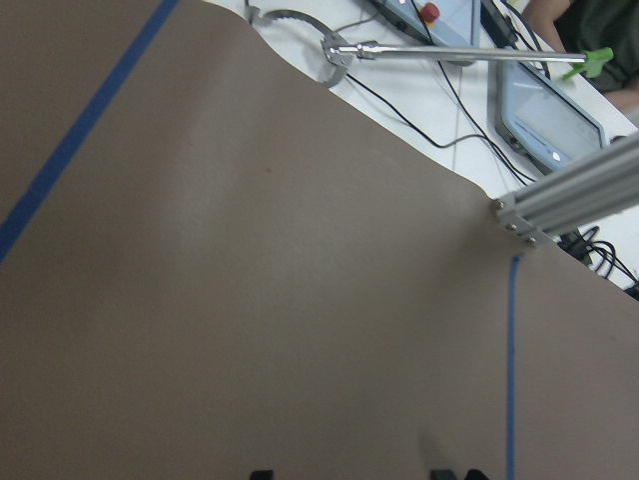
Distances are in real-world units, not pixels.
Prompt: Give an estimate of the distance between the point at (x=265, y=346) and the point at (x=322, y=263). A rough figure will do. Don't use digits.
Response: eight centimetres

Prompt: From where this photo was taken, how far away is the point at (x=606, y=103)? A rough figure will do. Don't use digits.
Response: one hundred fourteen centimetres

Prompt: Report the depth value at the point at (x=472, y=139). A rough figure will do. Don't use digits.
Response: seventy-three centimetres

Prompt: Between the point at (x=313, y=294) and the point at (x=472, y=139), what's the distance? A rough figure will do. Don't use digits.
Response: fifty-one centimetres

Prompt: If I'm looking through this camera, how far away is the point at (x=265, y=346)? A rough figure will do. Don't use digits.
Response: thirty centimetres

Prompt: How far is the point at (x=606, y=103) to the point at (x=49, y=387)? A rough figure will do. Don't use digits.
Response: one hundred thirty-one centimetres

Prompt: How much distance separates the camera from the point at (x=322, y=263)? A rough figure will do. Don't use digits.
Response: thirty-five centimetres

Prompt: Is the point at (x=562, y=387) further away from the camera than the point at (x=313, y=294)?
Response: yes

